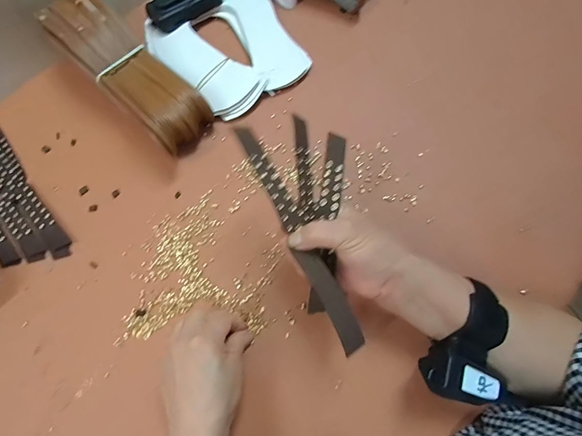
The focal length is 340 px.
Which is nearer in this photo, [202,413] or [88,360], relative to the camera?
[202,413]

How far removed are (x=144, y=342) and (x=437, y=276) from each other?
0.298 metres

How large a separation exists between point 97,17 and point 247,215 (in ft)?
0.980

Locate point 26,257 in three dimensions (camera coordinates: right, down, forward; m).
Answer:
(-0.300, 0.044, 0.381)

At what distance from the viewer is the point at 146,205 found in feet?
1.331

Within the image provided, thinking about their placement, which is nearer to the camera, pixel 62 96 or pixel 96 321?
pixel 96 321

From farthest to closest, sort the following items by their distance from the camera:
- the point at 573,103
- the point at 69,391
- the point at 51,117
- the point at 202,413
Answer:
the point at 573,103, the point at 51,117, the point at 69,391, the point at 202,413

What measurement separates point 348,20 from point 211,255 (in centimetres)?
40.6

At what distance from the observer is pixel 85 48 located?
40.1 cm

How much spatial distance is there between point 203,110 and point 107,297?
24.0cm

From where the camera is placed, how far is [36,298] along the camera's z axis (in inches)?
14.50

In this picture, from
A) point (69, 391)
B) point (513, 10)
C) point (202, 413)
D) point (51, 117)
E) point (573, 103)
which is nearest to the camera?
point (202, 413)

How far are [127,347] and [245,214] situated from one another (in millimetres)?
188

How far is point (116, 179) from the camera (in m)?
0.420

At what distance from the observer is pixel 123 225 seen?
1.303 ft

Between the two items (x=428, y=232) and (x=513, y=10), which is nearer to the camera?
(x=428, y=232)

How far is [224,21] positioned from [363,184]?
1.062 feet

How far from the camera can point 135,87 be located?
402 mm

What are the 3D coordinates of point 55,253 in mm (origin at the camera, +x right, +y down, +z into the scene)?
(-271, 40, 386)

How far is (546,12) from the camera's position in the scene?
2.277 ft

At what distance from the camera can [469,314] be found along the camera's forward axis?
287mm

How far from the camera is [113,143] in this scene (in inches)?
17.22

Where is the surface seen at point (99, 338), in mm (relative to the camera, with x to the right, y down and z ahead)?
(-202, 127, 354)
